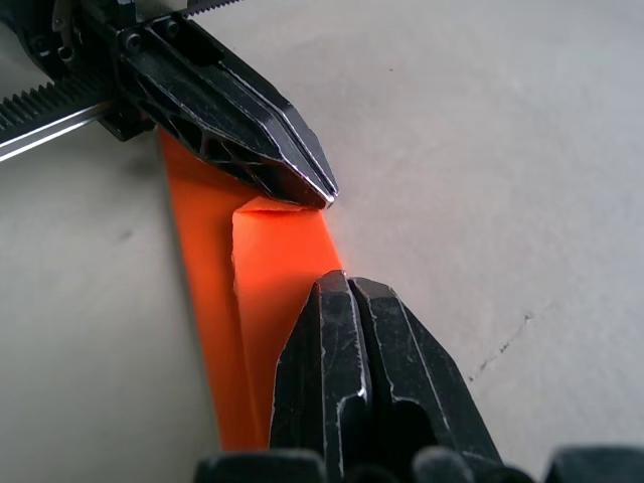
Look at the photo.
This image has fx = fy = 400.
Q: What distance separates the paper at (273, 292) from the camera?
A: 4.1 in
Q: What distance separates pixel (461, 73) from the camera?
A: 6.0 in
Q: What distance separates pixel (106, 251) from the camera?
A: 4.5 in
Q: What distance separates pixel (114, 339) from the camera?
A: 3.9 in
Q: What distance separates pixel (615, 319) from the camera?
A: 3.8 in
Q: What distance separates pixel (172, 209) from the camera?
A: 4.9 in
